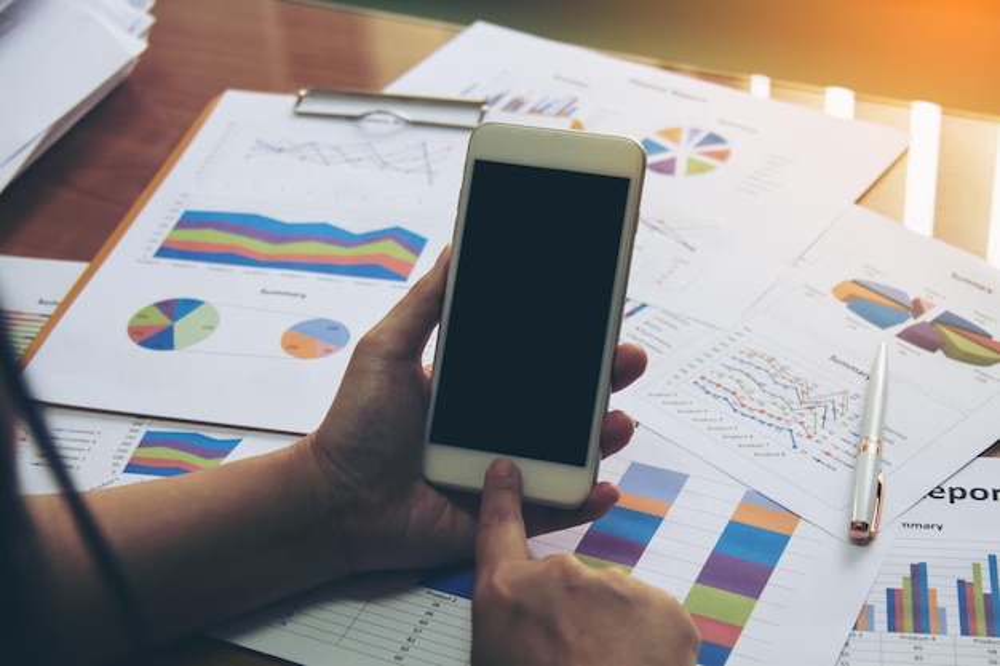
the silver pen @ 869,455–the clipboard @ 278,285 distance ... 31.9 centimetres
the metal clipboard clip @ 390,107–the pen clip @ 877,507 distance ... 40.8 centimetres
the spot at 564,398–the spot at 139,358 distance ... 23.7 centimetres
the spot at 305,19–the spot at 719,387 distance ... 44.2 centimetres
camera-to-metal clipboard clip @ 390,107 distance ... 103.0 centimetres
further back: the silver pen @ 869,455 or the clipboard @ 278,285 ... the clipboard
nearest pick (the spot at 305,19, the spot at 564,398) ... the spot at 564,398
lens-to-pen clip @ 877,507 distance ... 76.9 centimetres
